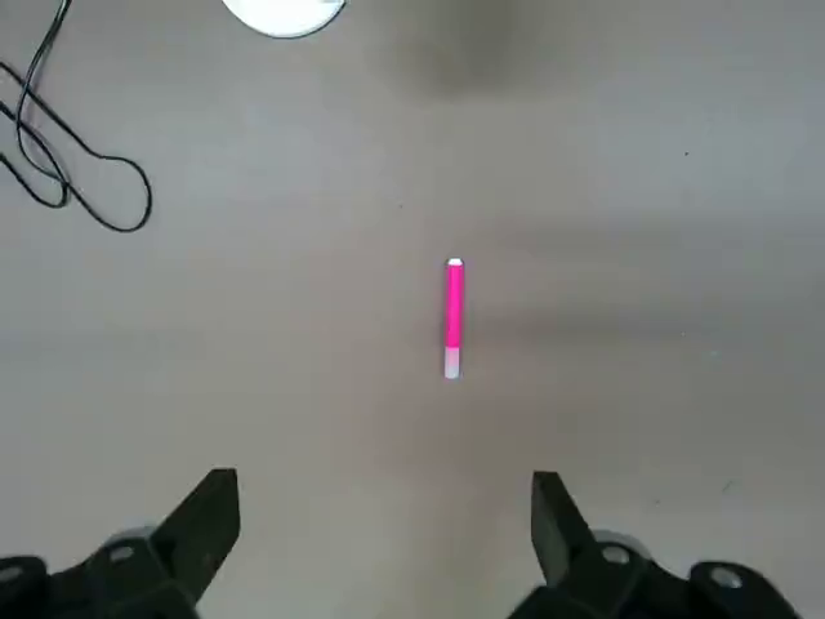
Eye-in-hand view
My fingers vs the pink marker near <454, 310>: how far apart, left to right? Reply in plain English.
It's 4.4 cm right.

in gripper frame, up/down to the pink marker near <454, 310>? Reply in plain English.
It's 0.8 cm up.

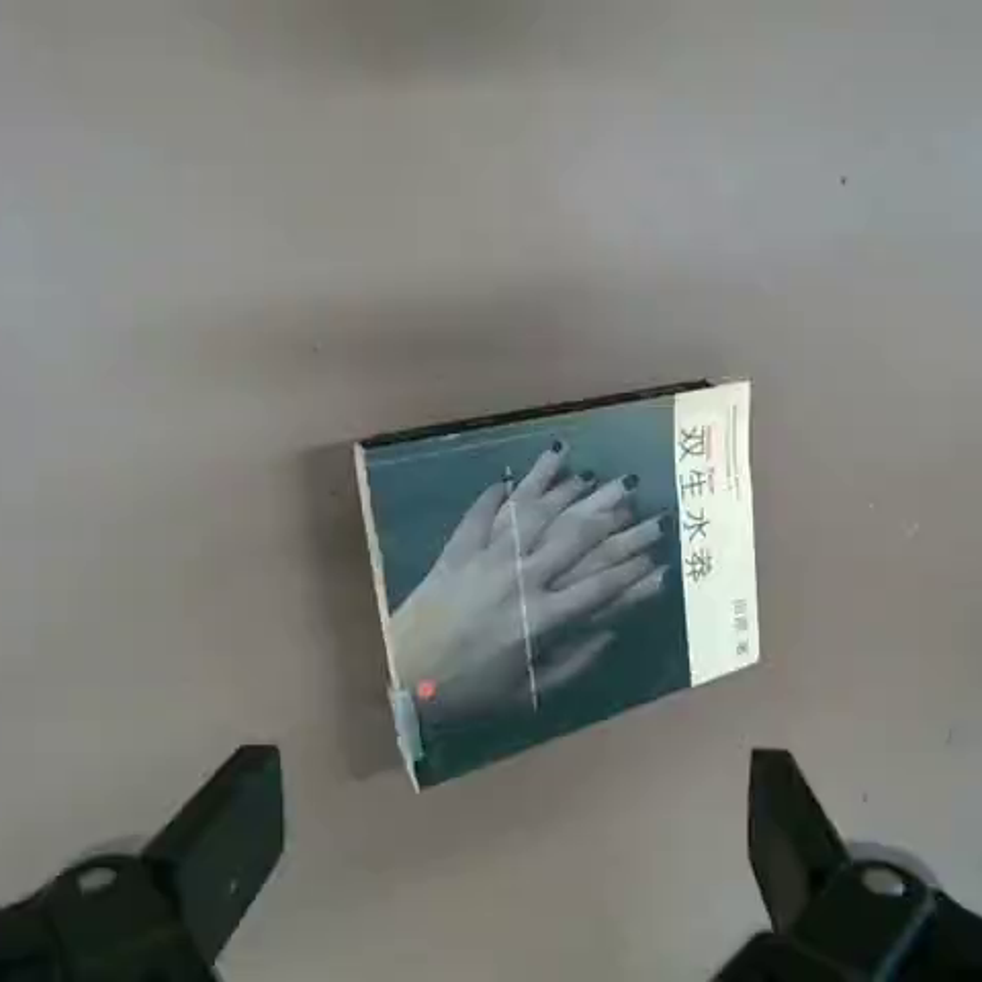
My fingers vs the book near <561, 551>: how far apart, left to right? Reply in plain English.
It's 0.4 cm right.

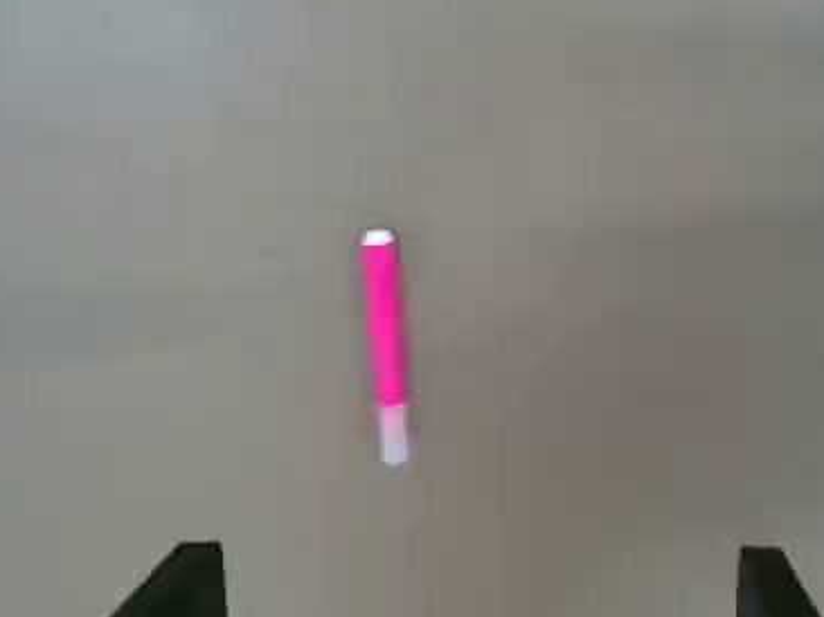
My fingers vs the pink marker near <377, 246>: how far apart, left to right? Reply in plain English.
It's 7.8 cm left.

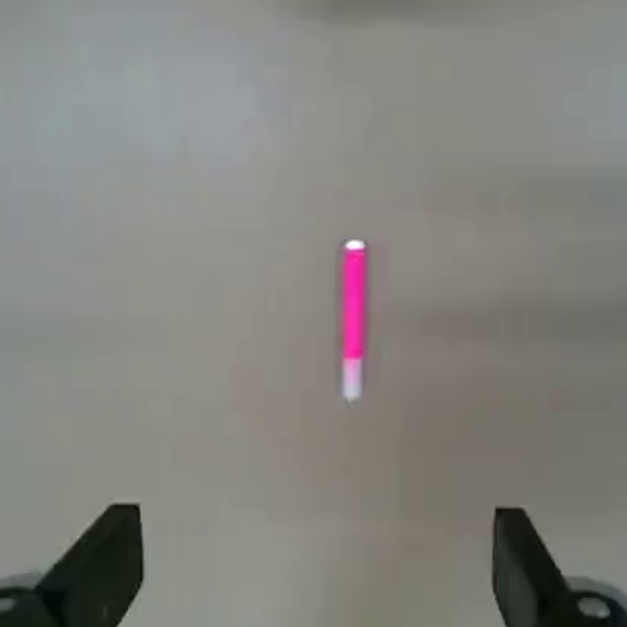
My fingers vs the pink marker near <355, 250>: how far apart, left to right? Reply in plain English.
It's 0.5 cm right.

